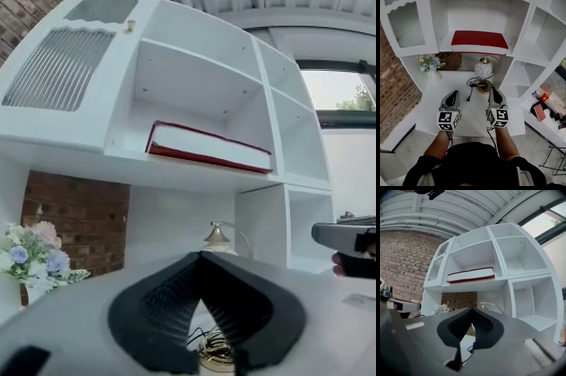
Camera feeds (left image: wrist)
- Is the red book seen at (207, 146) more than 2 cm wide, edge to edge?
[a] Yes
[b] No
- [a]
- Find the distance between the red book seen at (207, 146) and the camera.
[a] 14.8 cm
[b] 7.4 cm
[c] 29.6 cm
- [c]
